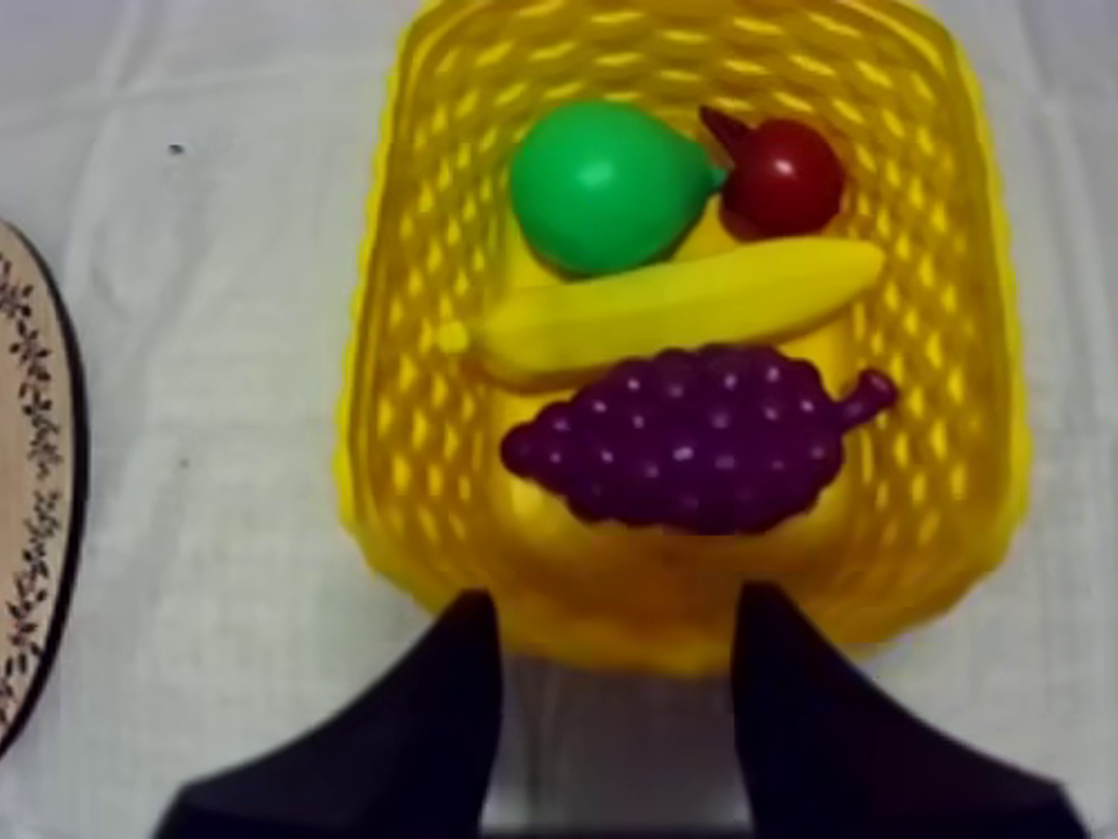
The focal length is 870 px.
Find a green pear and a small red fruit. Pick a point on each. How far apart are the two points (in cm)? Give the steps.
Green pear: pixel (603, 186), depth ≈ 28.7 cm
Small red fruit: pixel (782, 175), depth ≈ 30.6 cm
Offset across the image ≈ 6.5 cm
Depth offset = 30.6 − 28.7 = 1.9 cm
Total distance = √(offset across the image² + depth offset²) = √(6.5² + 1.9²) = 6.8 cm
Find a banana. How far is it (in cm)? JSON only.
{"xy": [659, 309], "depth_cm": 29.5}
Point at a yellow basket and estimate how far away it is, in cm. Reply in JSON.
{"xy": [393, 402], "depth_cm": 23.5}
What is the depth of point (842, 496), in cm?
29.5
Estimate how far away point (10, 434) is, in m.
0.301
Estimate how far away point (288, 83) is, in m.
0.353
